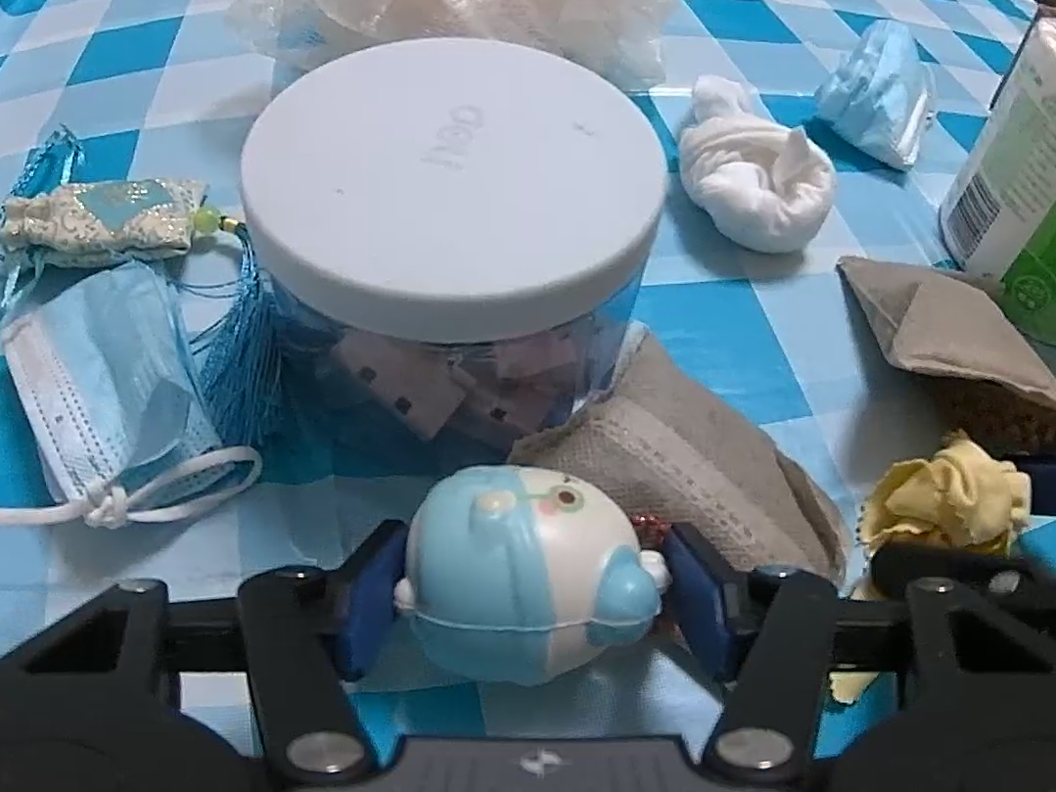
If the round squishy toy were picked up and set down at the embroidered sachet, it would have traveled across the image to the left.
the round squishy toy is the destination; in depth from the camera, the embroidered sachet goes closer
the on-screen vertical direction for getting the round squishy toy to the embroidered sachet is up
